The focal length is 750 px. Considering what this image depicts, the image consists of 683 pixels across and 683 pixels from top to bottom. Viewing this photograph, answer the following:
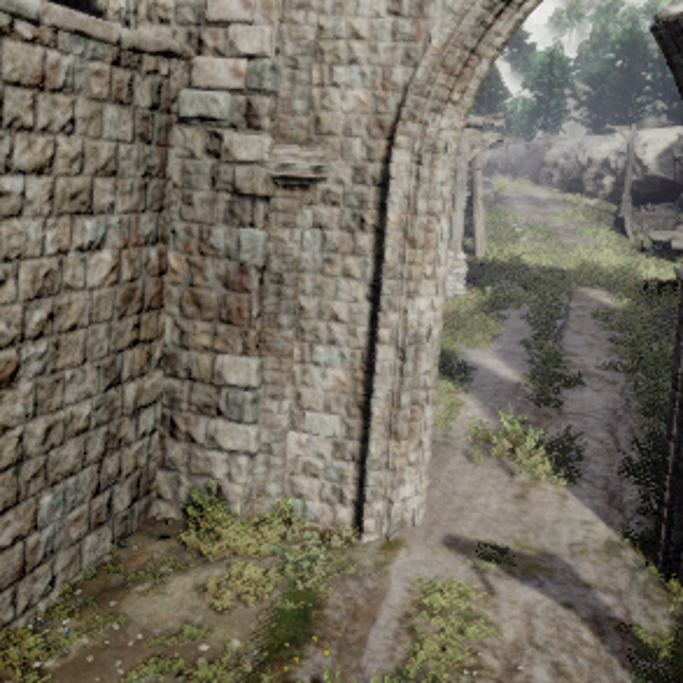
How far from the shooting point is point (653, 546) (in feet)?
30.8

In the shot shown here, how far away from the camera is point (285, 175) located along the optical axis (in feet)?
30.4

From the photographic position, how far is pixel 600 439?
41.4 ft

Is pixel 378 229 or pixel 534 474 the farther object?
pixel 534 474

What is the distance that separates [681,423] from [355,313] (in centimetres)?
418

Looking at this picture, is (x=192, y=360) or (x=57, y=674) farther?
(x=192, y=360)

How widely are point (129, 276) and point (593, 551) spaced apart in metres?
6.70

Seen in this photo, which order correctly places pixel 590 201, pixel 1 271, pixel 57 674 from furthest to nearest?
1. pixel 590 201
2. pixel 57 674
3. pixel 1 271

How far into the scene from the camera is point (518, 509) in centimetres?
1063

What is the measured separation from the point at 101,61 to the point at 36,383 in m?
3.46

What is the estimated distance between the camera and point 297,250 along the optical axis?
9.62 meters

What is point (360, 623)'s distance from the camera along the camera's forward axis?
8.47m

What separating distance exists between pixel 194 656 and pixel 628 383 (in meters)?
10.1

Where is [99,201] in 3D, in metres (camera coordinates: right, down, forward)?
(-2.68, -1.60, 8.37)

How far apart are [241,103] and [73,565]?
5729 mm

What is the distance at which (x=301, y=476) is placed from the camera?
10.3 m

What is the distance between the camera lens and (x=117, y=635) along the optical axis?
8.51 m

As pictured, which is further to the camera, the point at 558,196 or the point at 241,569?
the point at 558,196

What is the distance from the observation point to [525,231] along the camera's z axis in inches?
1182

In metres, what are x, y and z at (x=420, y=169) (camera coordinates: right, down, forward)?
(0.97, -2.13, 8.84)

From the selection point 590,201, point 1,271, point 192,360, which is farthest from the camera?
point 590,201

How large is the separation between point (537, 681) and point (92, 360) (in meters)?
5.76

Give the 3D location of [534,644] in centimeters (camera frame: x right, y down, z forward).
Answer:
(205, 310, 819)
